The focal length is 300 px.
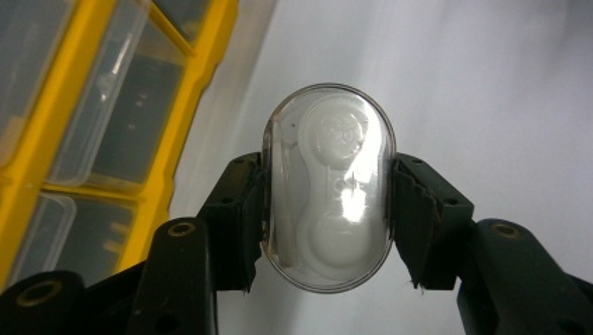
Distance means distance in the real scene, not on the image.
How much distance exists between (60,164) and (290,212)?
138 millimetres

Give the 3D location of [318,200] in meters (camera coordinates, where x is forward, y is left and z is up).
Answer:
(0.080, -0.006, -0.009)

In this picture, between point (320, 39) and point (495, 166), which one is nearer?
point (495, 166)

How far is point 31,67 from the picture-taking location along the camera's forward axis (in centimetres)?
13.8

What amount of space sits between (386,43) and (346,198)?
213 millimetres

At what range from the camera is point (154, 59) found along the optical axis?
0.209 metres

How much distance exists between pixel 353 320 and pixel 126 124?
0.672 ft

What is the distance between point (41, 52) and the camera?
0.460 feet

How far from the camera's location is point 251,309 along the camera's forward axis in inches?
8.90

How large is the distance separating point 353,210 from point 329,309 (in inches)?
6.50

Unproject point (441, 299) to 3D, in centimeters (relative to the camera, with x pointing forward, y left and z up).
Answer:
(20.9, -10.0, -9.1)

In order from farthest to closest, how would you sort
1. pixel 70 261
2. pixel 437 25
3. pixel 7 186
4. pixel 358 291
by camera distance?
pixel 437 25
pixel 358 291
pixel 70 261
pixel 7 186

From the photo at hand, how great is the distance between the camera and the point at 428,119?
0.768 feet

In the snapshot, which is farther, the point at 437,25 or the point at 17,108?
the point at 437,25

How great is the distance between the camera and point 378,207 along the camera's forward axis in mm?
82

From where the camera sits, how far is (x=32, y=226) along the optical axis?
14.5 centimetres

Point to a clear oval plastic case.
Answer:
(329, 189)

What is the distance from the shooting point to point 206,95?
26.6 cm
